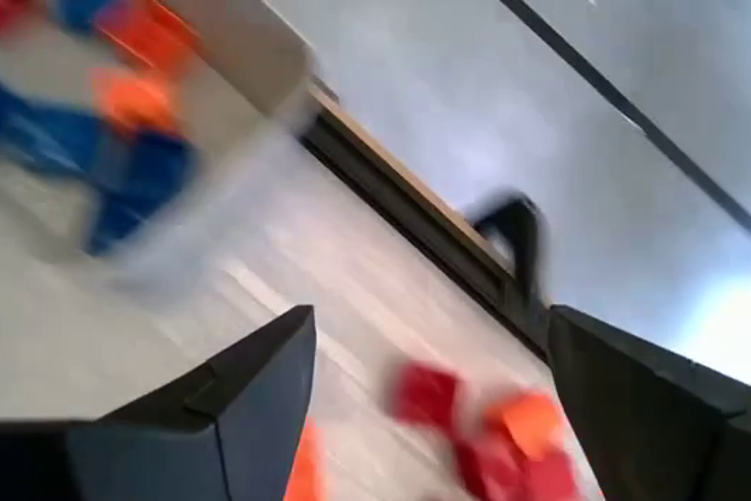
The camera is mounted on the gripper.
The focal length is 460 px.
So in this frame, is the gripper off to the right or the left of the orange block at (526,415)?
left
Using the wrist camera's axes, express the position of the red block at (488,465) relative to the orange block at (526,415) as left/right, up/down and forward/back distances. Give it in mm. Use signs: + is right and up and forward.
-23, -21, -11
